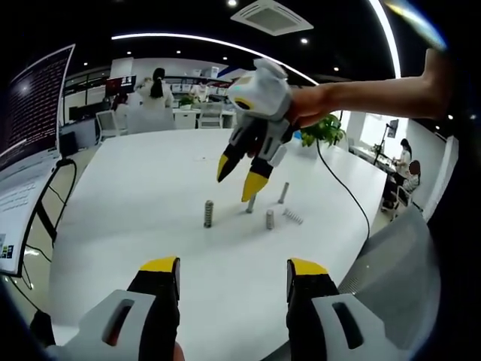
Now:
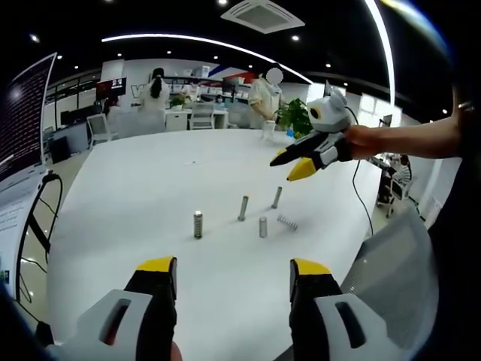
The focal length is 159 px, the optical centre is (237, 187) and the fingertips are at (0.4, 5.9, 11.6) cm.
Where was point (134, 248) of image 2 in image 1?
[143, 238]
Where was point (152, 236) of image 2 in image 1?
[161, 226]
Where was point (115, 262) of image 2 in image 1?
[123, 251]
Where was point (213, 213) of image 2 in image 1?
[222, 204]
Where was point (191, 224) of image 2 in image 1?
[201, 213]
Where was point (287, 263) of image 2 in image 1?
[285, 262]
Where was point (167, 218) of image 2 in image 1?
[177, 208]
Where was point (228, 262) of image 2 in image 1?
[236, 251]
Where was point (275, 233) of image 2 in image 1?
[281, 226]
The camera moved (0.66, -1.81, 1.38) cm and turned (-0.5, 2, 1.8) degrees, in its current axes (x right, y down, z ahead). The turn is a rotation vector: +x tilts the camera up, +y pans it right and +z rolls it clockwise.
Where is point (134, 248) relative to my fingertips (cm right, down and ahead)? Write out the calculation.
In image 1: (143, 238)
Lens distortion: too large to triangulate
Depth ~ 23.0 cm
Right of the camera ~ -18.6 cm
Down from the camera ~ 11.1 cm
Offset = (right, down, depth) - fingertips = (-18.6, 11.1, 23.0) - (0.4, 5.9, 11.6) = (-19.0, 5.2, 11.4) cm
Is that point where the fingertips would close? no
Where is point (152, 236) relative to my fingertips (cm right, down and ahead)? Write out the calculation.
In image 1: (161, 226)
Lens distortion: too large to triangulate
Depth ~ 26.5 cm
Right of the camera ~ -16.2 cm
Down from the camera ~ 9.4 cm
Offset = (right, down, depth) - fingertips = (-16.2, 9.4, 26.5) - (0.4, 5.9, 11.6) = (-16.6, 3.5, 14.9) cm
Is that point where the fingertips would close? no
